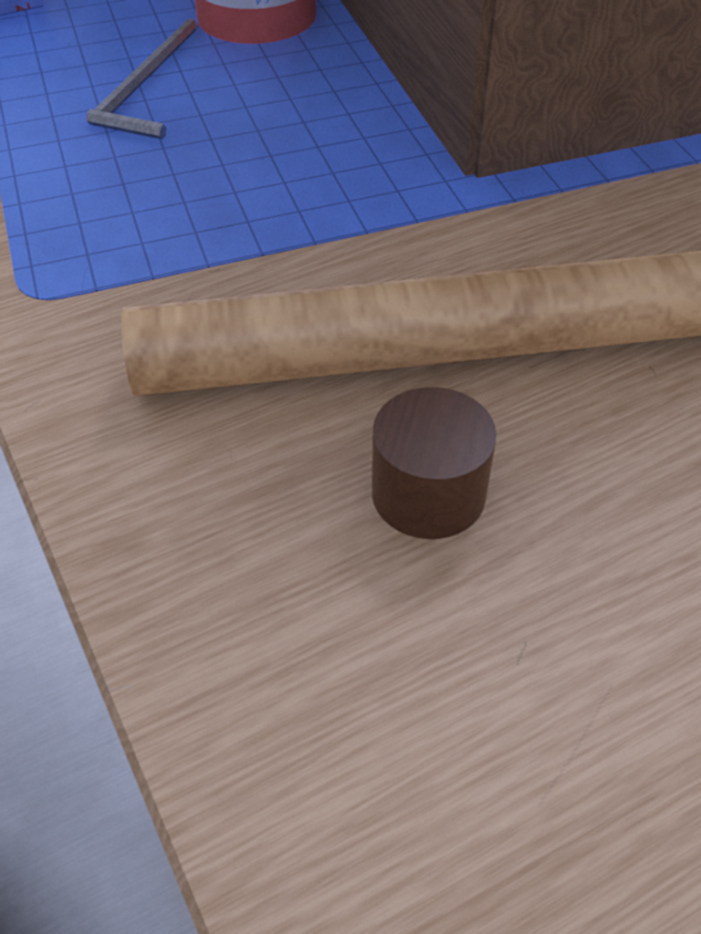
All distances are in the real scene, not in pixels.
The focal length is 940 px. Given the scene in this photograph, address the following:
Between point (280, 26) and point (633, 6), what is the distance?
16.0cm

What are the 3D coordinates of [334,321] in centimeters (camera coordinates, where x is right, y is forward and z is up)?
(-0.4, 25.7, 4.0)

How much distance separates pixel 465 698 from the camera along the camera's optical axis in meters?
0.211

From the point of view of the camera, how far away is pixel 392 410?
23.4 cm

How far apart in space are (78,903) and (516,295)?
99.4 centimetres

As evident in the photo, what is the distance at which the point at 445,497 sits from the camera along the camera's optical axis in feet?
0.739

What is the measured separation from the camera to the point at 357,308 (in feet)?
0.847

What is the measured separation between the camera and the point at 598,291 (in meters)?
0.263

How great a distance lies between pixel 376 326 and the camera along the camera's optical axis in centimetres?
25.8

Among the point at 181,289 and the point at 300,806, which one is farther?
the point at 181,289

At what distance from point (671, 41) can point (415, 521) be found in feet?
0.676

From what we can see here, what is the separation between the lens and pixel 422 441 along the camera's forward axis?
0.227m

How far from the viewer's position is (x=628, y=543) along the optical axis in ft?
0.778

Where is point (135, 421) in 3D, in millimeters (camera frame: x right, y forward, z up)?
(-61, 265, 13)

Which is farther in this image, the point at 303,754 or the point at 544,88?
the point at 544,88

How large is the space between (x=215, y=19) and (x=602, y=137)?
0.177 m

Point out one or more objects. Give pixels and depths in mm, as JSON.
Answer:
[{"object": "cylinder", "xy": [432, 461], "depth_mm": 223}]

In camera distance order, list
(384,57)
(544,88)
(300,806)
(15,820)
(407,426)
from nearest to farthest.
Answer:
(300,806), (407,426), (544,88), (384,57), (15,820)
